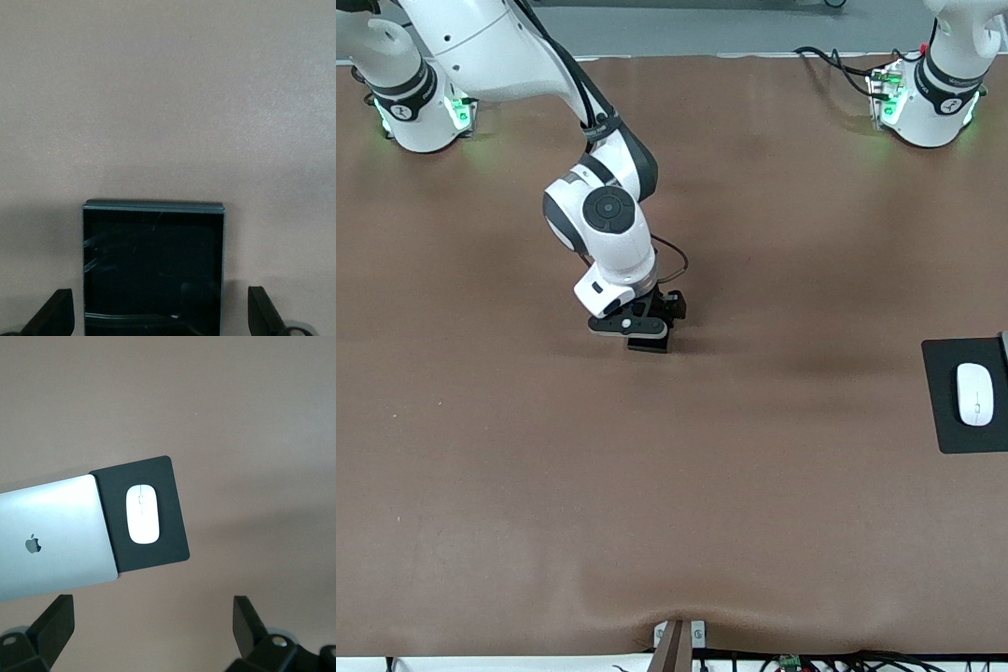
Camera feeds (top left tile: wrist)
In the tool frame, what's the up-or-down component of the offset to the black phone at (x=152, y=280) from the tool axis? Up by 1.4 centimetres.
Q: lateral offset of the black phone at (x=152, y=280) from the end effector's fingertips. Left by 0.3 centimetres.
